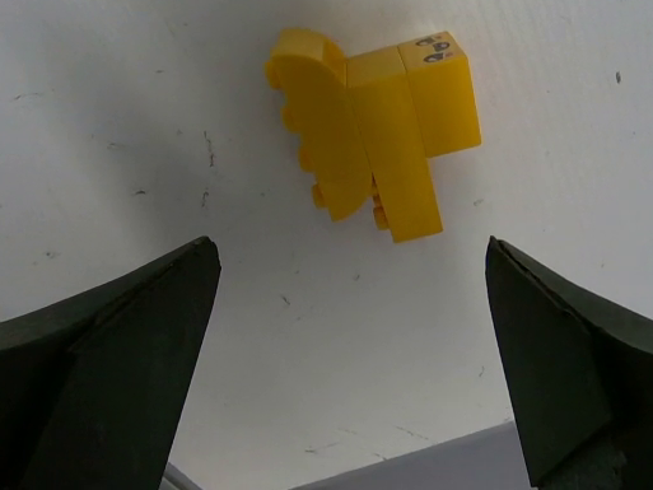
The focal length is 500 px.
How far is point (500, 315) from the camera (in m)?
0.13
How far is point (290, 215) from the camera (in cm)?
21.7
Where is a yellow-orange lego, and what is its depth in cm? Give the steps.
Position in the image: (387, 108)
Opposite edges: (299, 134), (480, 137)
Size in pixels = sqrt((480 - 299)^2 + (137 - 134)^2) = 181 px
Actual size ≈ 6.0 cm
Depth = focal length * actual size / size in pixels = 500 * 6.0 / 181 = 16.6 cm
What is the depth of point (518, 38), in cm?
18.2
